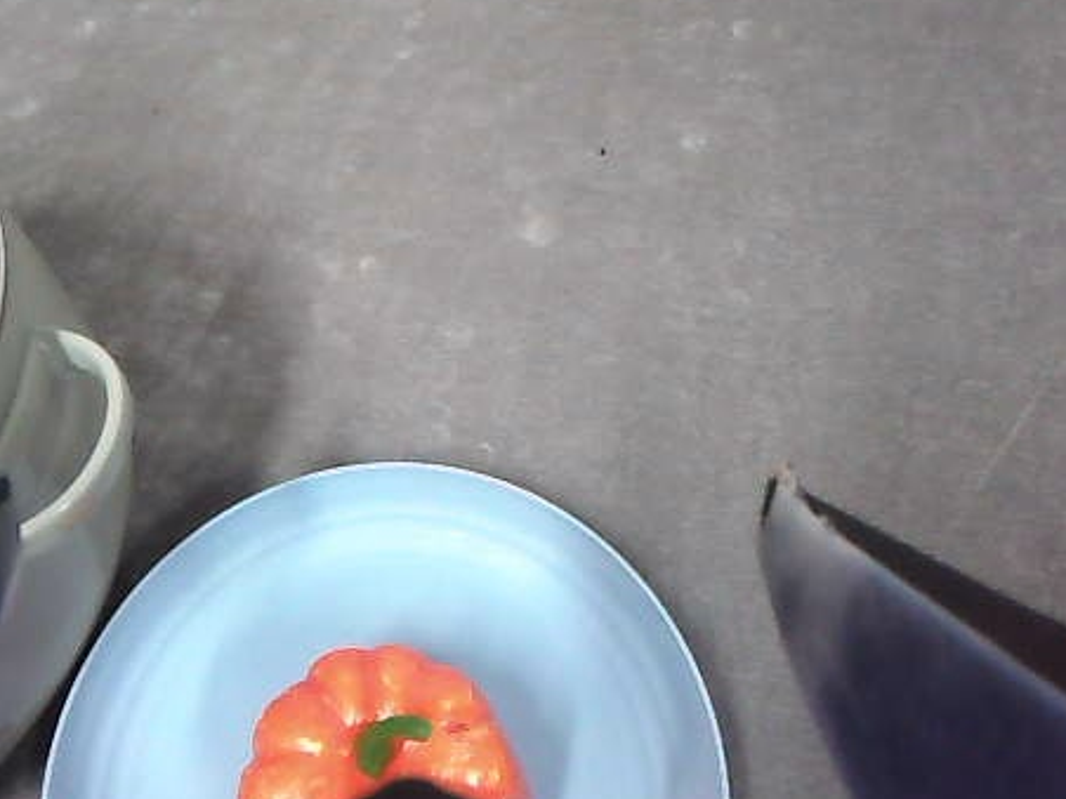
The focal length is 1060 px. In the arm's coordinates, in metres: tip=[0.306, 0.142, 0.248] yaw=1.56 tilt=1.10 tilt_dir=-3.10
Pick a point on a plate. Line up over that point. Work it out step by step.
Plate: pixel (612, 729)
Spot straight below the gripper: below the image
Offset right in the image ~ 0.050 m
Offset up in the image ~ 0.052 m
Image right, in the arm's axes = (cos(yaw), sin(yaw)) = (cos(1.56), sin(1.56)) = (0.011, 1.000)
Image up, in the arm's axes = (-sin(yaw), cos(yaw)) = (-1.000, 0.011)
Move = offset right * image right + offset up * image up = 0.050 * (0.011, 1.000) + 0.052 * (-1.000, 0.011) = (-0.051, 0.051) m
Goal = tip + move = (0.306, 0.142) + (-0.051, 0.051) = (0.255, 0.193) m
Distance to move = sqrt((-0.051)**2 + 0.051**2) = 0.072 m
Lined up before the move (within 0.02 m)? 0.072 >= 0.02, so no
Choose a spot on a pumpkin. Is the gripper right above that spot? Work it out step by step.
Pumpkin: pixel (376, 776)
Spot straight below the gripper: below the image
Offset right in the image ~ -0.017 m
Offset up in the image ~ 0.023 m
Image right, in the arm's axes = (cos(yaw), sin(yaw)) = (cos(1.56), sin(1.56)) = (0.011, 1.000)
Image up, in the arm's axes = (-sin(yaw), cos(yaw)) = (-1.000, 0.011)
Move = offset right * image right + offset up * image up = -0.017 * (0.011, 1.000) + 0.023 * (-1.000, 0.011) = (-0.023, -0.017) m
Goal = tip + move = (0.306, 0.142) + (-0.023, -0.017) = (0.283, 0.125) m
Distance to move = sqrt((-0.023)**2 + (-0.017)**2) = 0.029 m
Lined up (within 0.02 m)? 0.029 >= 0.02, so no
